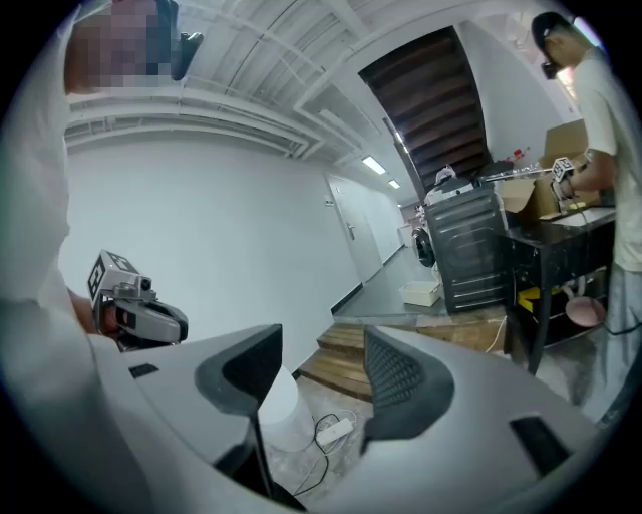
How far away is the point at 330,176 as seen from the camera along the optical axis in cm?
261.8

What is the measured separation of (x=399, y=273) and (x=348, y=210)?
1482mm

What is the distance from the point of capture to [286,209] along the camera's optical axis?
172.9cm

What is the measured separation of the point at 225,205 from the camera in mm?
1231

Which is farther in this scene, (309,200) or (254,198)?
(309,200)

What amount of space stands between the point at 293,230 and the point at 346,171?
2.407 m

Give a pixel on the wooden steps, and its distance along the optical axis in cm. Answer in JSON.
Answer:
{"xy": [351, 356], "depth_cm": 122.2}

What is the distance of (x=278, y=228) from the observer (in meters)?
1.594

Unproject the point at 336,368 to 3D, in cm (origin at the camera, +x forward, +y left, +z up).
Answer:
(113.0, -13.0, -100.0)

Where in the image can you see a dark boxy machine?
(467,251)

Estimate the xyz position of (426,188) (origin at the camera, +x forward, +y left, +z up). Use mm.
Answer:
(2292, -1911, 1204)

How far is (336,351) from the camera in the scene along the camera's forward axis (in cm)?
136.7

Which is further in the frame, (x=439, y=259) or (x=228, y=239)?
(x=228, y=239)

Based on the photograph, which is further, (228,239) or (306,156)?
(306,156)

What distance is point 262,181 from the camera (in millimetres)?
1576

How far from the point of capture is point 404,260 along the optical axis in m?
3.211

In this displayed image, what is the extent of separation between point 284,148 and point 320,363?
8.449 feet

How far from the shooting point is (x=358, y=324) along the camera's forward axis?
1558 millimetres

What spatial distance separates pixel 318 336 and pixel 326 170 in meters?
2.707
